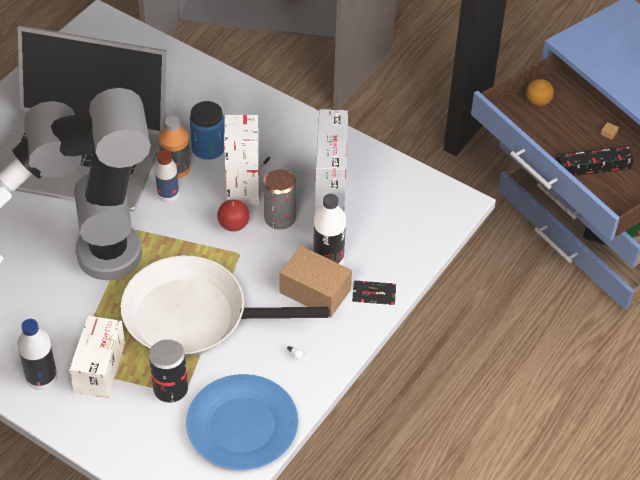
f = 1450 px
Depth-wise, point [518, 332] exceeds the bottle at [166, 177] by 0.68m.
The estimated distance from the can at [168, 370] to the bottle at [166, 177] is 0.50m.
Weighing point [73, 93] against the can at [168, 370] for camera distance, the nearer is the can at [168, 370].
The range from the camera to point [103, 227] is 2.80m.
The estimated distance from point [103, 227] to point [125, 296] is 0.15m.
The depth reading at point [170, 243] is 2.98m.
